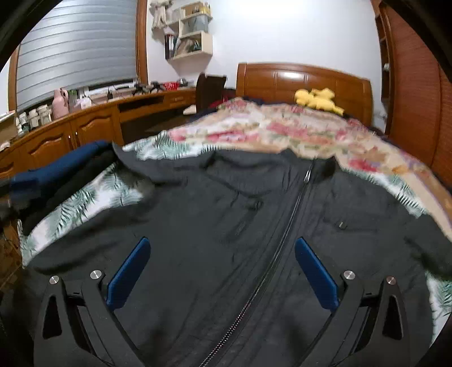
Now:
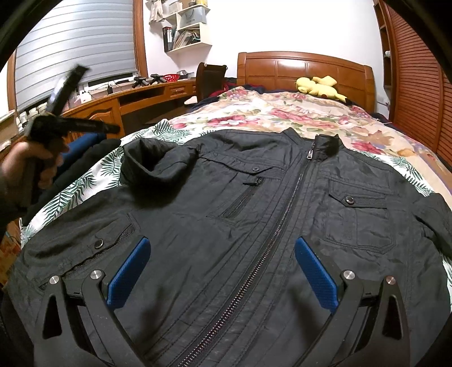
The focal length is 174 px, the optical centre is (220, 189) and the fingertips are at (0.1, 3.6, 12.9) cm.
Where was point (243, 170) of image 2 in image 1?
[243, 192]
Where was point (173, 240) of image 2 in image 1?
[181, 262]
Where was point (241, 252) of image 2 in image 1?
[243, 275]
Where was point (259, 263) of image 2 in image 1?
[259, 286]
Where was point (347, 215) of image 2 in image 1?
[340, 239]
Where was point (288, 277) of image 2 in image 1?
[285, 297]
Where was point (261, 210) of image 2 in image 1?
[261, 235]
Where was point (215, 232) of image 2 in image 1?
[220, 256]
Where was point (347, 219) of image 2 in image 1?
[340, 243]
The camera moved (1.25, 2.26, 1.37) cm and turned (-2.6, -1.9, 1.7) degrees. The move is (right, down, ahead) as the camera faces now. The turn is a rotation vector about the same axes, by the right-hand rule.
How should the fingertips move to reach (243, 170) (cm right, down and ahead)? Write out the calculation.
Same point in image 1: (243, 192)
Lens distortion: too large to triangulate
Estimated depth ≈ 28.5 cm
Right of the camera = (x − centre x) × depth / focal length = (243 − 220) × 28.5 / 174 = 3.8 cm
Down from the camera = (y − centre y) × depth / focal length = (170 − 189) × 28.5 / 174 = -3.1 cm
Offset = (right, down, depth) − fingertips = (3.8, -3.1, 28.5) − (0.1, 3.6, 12.9) = (3.7, -6.7, 15.6) cm
If I closed now, would that point be between the fingertips? no
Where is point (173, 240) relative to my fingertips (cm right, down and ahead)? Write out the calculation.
Same point in image 1: (181, 262)
Lens distortion: too large to triangulate
Estimated depth ≈ 16.7 cm
Right of the camera ≈ -4.8 cm
Down from the camera ≈ 5.2 cm
Offset = (right, down, depth) − fingertips = (-4.8, 5.2, 16.7) − (0.1, 3.6, 12.9) = (-4.9, 1.6, 3.8) cm
If I closed now, would that point be between the fingertips? no
